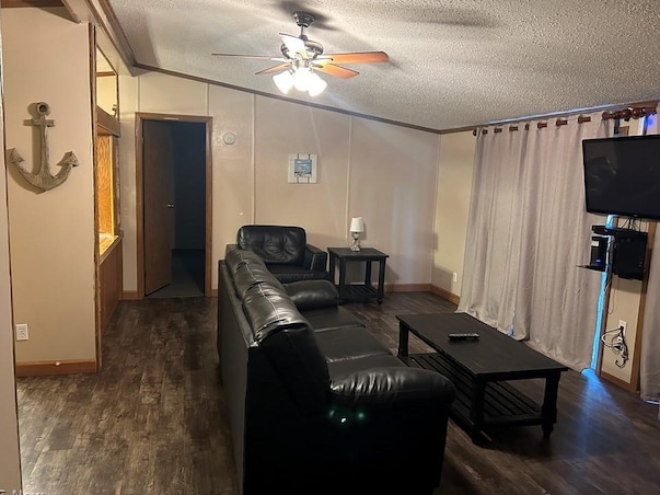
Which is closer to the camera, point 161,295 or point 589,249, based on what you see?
point 589,249

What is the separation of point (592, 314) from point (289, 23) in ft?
10.3

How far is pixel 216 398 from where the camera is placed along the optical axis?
3283 mm

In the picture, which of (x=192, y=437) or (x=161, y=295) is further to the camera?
(x=161, y=295)

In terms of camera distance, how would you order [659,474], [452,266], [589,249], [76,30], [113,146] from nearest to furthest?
1. [659,474]
2. [76,30]
3. [589,249]
4. [113,146]
5. [452,266]

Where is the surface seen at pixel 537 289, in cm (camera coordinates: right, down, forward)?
(186, 38, 453)

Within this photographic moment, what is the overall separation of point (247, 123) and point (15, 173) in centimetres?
291

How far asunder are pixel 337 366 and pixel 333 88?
3.21 meters

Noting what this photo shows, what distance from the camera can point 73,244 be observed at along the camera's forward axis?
3.48 m

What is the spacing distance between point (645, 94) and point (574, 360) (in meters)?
2.06

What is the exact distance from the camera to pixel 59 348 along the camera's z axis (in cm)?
356

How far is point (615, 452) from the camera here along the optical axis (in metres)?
2.85

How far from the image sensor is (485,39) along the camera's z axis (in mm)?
2910

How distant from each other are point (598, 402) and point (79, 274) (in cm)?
370

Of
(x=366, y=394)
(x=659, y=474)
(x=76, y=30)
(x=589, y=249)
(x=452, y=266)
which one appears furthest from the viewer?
(x=452, y=266)

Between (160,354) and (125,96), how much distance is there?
116 inches

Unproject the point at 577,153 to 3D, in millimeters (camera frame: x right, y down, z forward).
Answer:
(1972, -746, 4047)

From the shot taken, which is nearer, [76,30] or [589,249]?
[76,30]

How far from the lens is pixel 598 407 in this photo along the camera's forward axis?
11.2 ft

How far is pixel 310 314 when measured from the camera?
3.64 metres

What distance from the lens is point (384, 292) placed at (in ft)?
21.1

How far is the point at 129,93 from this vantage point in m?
5.40

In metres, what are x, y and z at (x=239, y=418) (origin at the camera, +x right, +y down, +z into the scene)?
(-0.41, 0.78, 2.29)
